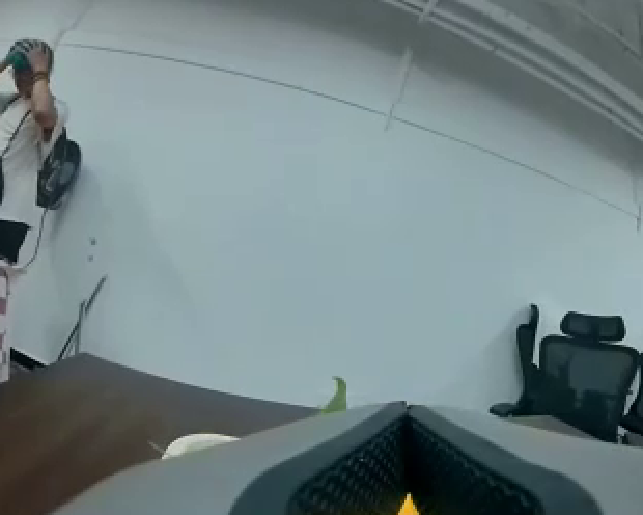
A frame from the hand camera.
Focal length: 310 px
When the point at (x=218, y=73) and the point at (x=571, y=356) are compared by distance to the camera, the closer is the point at (x=571, y=356).
The point at (x=473, y=129) and the point at (x=571, y=356) are 1.53 metres apart.
The distance from the camera to the point at (x=198, y=190) is 1.77 metres.
The point at (x=428, y=98) appears at a camera distance of 1.81 metres.
Measured from the camera, the point at (x=473, y=129) is 1.80 metres away.
Relative to the camera, the point at (x=303, y=393) sits at a depth of 1.70 metres.
From the lens, the point at (x=403, y=252) is about 1.75 metres away.
